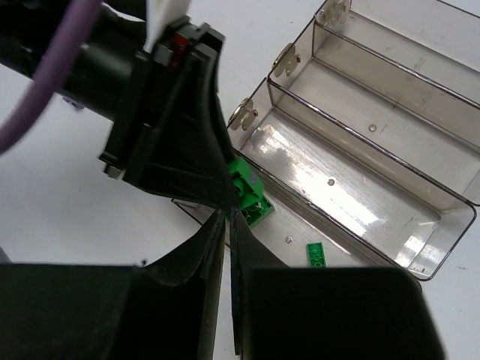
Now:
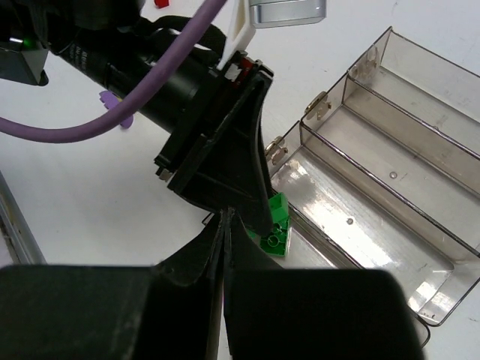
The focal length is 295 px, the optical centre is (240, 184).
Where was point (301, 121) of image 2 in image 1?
[268, 78]
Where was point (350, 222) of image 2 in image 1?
[331, 183]
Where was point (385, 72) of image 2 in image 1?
[355, 17]
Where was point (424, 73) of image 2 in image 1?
[397, 13]
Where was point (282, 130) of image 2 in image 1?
[249, 91]
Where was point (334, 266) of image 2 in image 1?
[319, 231]
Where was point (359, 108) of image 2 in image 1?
[332, 59]
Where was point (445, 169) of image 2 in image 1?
[426, 115]
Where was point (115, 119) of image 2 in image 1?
moved
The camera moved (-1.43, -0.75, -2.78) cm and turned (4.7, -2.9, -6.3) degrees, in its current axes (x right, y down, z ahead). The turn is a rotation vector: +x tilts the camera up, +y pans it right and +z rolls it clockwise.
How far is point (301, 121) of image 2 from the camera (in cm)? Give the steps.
Same point in image 1: (268, 78)
Lens distortion: small
With the camera's turn undone = (268, 78) rotated by (-4.7, 2.9, 6.3) degrees = (292, 108)
Disparity in y = 108 − 121 = -13 px
Pixels from centre = 108 − 184 = -76 px
Depth = (focal length × move down − pixels from centre × move ahead) / disparity = (295 × (-0.75) − (-76) × (-2.78)) / (-13) = (-221.25 − 211.28) / (-13) = -432.53 / (-13) = 33.3 cm
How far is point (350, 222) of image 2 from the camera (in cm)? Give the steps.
Same point in image 1: (331, 183)
Lens distortion: small
With the camera's turn undone = (331, 183) rotated by (-4.7, 2.9, 6.3) degrees = (346, 218)
Disparity in x = 346 − 350 = -4 px, too small to triangulate
Estimated depth ≈ 34.9 cm
